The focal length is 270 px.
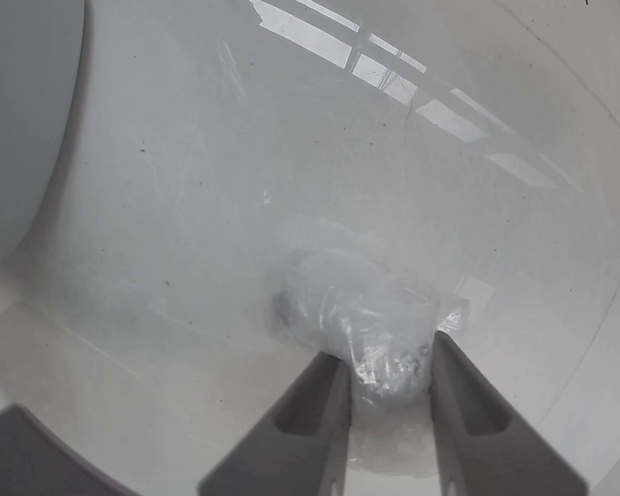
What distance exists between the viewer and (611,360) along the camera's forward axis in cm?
13.9

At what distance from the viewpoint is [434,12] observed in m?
0.08

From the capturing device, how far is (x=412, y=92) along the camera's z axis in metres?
0.09

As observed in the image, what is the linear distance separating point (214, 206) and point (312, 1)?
9.2 centimetres

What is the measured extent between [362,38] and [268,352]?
13.8 centimetres

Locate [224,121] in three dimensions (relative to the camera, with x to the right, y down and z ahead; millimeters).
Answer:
(-35, -47, 99)

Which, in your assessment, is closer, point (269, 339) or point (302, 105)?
point (302, 105)

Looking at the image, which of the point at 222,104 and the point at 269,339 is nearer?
the point at 222,104

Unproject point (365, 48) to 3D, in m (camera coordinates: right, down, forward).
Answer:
(0.019, -0.080, 0.090)

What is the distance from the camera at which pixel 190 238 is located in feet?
0.36

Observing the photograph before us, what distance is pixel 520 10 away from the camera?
0.08 m

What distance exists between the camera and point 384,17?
0.09m

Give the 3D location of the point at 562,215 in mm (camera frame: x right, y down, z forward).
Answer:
(135, -11, 107)

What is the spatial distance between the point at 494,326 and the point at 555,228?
0.210 feet

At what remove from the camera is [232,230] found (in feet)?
0.36

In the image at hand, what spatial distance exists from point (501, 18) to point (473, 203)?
0.10 meters

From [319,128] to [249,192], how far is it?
3.7 centimetres

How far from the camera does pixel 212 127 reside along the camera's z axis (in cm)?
10.0

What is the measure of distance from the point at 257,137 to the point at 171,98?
0.131 feet

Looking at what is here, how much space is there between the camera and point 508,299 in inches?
4.65

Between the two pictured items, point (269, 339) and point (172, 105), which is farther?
point (269, 339)
